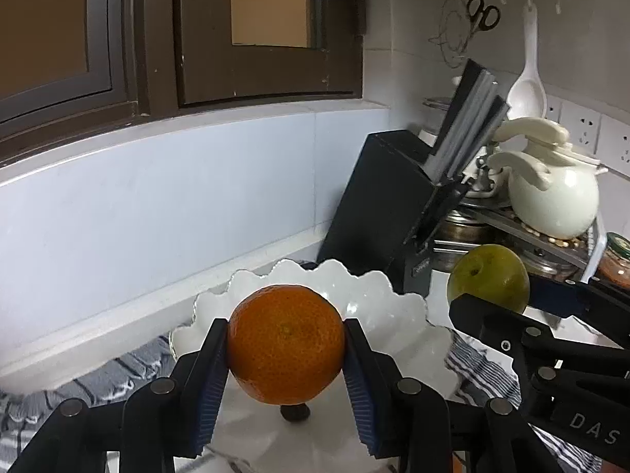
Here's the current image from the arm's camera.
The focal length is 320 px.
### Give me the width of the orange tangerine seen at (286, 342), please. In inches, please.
Probably around 1.7 inches.

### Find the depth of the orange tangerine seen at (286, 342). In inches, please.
Around 3.9 inches.

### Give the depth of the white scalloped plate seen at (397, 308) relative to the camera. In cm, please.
35.5 centimetres from the camera.

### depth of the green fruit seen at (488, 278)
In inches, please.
Approximately 5.2 inches.

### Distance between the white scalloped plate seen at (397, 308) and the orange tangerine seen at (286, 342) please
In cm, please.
My estimate is 29.3 centimetres.

